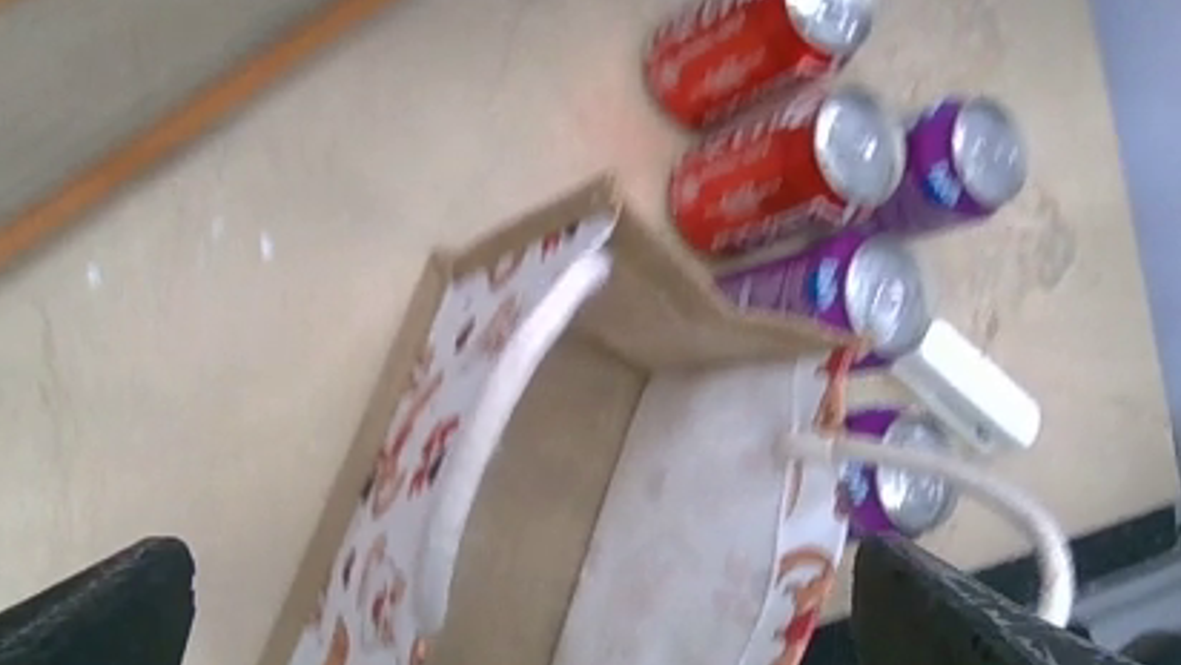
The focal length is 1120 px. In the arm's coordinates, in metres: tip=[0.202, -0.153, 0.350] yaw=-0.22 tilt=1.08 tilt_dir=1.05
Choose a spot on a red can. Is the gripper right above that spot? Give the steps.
Red can: at (792, 12)
Where the gripper would land: (126, 561)
Offset right in the image ≈ 0.247 m
Offset up in the image ≈ 0.244 m
Image right, in the arm's axes = (cos(yaw), sin(yaw)) = (cos(-0.22), sin(-0.22)) = (0.976, -0.218)
Image up, in the arm's axes = (-sin(yaw), cos(yaw)) = (0.218, 0.976)
Move = offset right × image right + offset up × image up = 0.247 × (0.976, -0.218) + 0.244 × (0.218, 0.976) = (0.294, 0.184) m
Goal = tip + move = (0.202, -0.153) + (0.294, 0.184) = (0.496, 0.031) m
Distance to move = √(0.294² + 0.184²) = 0.347 m
Lined up (within 0.02 m)? 0.347 ≥ 0.02, so no
